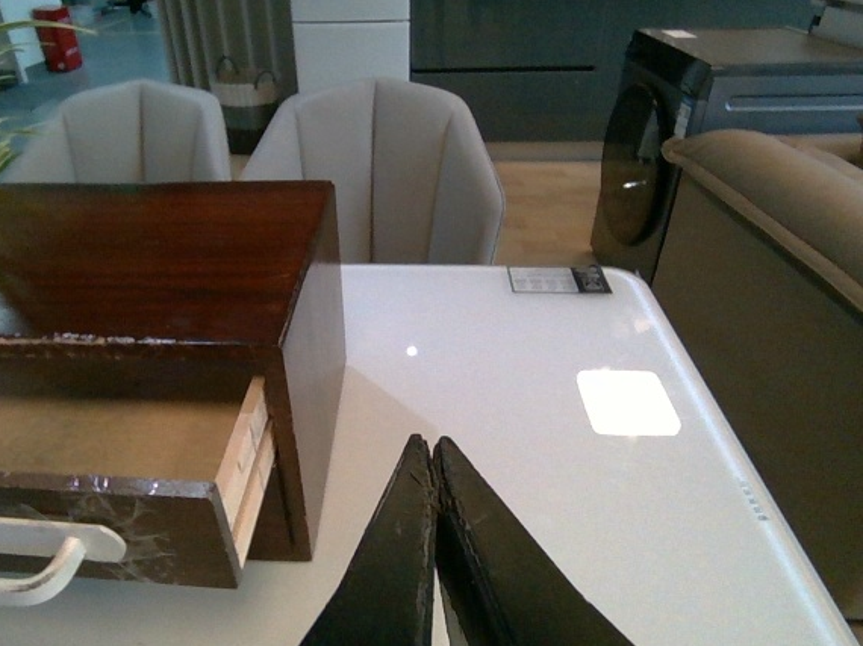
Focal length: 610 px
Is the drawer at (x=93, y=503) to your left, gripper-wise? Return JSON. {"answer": true}
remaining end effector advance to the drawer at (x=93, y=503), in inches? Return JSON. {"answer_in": 5.1}
